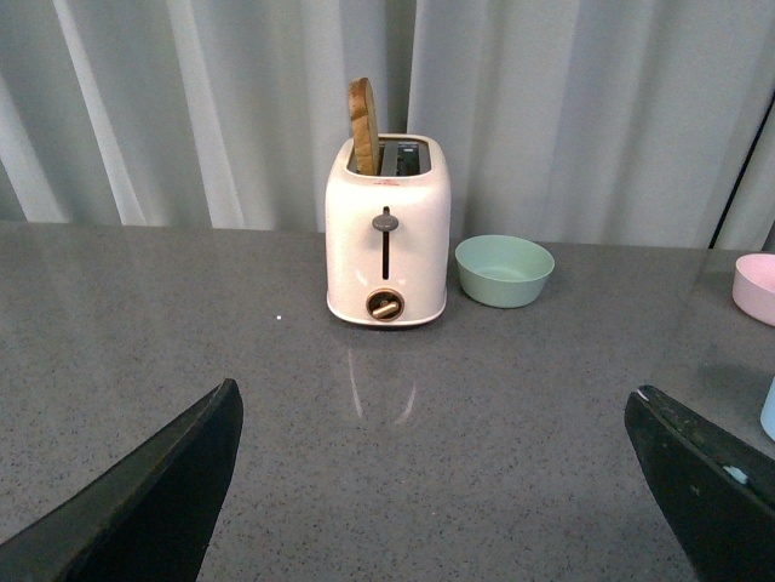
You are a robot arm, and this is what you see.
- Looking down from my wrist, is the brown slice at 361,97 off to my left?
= yes
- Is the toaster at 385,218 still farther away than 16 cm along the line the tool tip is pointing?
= yes
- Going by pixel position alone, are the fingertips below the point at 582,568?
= no
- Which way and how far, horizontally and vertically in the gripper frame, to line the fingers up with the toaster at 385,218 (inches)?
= 0.4 to the left and 3.4 down
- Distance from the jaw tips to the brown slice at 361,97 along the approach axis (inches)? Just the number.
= 17.3
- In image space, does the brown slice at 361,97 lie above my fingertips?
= yes
